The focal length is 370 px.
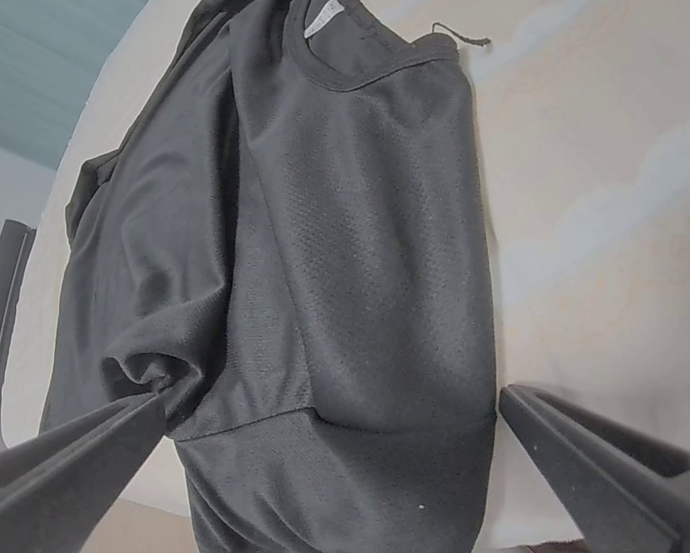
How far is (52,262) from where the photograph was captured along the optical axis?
54.8 centimetres

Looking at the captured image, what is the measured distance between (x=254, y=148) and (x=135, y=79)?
22.16 inches

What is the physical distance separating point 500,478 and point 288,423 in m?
0.072

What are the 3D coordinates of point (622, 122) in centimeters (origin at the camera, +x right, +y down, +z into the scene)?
(8.4, -4.2, 8.8)

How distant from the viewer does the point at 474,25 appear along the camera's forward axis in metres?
0.128

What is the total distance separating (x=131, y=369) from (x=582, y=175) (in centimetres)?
19.8

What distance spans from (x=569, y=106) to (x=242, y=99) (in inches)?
6.63

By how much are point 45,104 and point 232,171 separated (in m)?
2.362

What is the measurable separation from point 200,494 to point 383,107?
197 millimetres

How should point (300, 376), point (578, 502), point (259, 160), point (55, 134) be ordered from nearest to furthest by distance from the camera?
1. point (578, 502)
2. point (300, 376)
3. point (259, 160)
4. point (55, 134)

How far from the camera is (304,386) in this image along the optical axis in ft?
0.427

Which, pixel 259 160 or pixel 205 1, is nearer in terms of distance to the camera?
pixel 259 160

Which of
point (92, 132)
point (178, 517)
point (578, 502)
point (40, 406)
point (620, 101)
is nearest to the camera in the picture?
point (578, 502)

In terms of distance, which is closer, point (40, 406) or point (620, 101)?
point (620, 101)

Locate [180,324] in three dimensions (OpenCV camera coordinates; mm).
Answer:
(-77, 24, 165)

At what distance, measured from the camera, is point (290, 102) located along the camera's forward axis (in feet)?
0.584

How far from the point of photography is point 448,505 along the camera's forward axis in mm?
97

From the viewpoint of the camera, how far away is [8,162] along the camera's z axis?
180.8 cm

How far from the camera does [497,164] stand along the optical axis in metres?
0.113

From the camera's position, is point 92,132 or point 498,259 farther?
point 92,132

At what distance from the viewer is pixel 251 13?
226mm

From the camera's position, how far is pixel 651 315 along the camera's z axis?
7.9 cm

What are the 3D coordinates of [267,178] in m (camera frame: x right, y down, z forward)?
(-0.034, -0.042, 0.156)
